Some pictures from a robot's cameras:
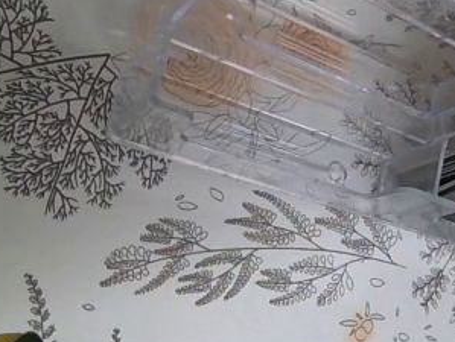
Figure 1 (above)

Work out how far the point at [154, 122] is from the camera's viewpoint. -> That's 17.7cm.
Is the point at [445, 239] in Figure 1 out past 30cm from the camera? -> No
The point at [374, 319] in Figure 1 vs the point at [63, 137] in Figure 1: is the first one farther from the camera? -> Yes
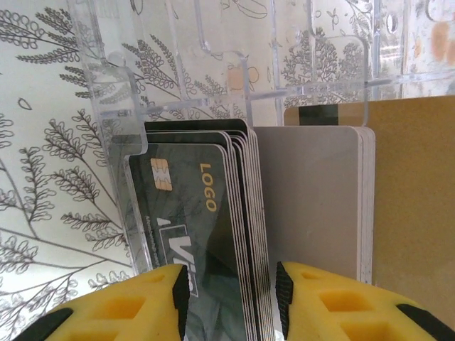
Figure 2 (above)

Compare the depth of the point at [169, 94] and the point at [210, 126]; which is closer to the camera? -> Looks like the point at [210, 126].
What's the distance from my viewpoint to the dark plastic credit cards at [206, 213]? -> Around 8.6cm.
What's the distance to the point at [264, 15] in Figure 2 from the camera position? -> The depth is 14.5cm.
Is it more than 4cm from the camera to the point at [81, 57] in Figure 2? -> Yes
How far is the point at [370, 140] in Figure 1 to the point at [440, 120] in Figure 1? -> Close to 2.6cm.
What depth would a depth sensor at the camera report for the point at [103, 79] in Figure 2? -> Around 10.4cm.
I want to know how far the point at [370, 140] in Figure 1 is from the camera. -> That's 21.5cm.
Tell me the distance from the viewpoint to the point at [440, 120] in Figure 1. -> 20.5cm.
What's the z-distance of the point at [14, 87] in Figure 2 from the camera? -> It's 8.9cm away.
